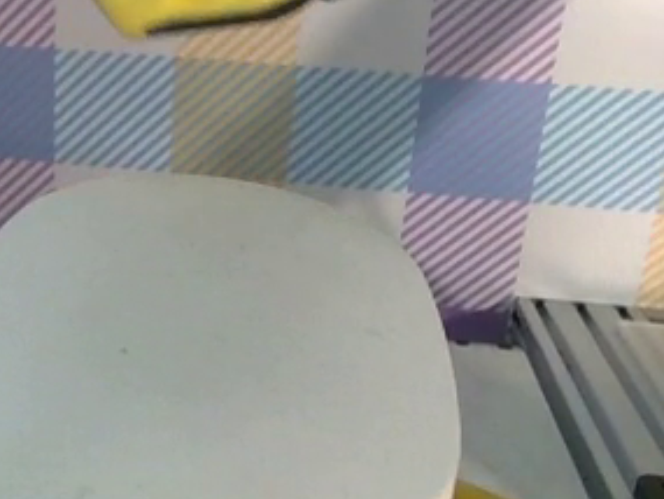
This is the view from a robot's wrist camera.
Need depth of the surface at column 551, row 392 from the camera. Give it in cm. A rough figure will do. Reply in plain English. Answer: Its depth is about 61 cm.
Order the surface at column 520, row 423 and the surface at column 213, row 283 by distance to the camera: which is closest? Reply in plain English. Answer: The surface at column 213, row 283, by the look of it.
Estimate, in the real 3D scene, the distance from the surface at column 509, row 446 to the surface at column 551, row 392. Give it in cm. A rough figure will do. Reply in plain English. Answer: They're about 8 cm apart.
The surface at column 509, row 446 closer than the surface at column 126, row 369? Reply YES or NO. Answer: NO
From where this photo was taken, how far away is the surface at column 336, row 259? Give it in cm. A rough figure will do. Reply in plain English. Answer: Its depth is about 8 cm.
